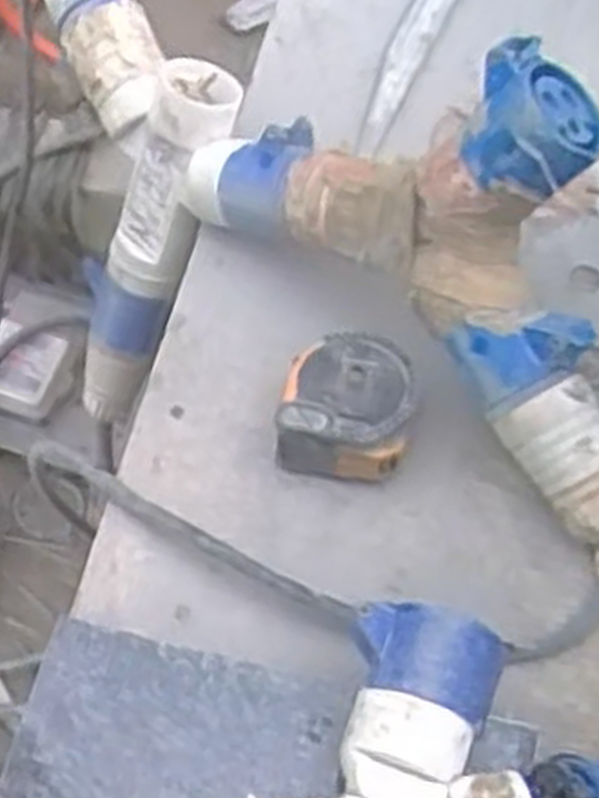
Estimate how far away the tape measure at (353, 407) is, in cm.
59.6
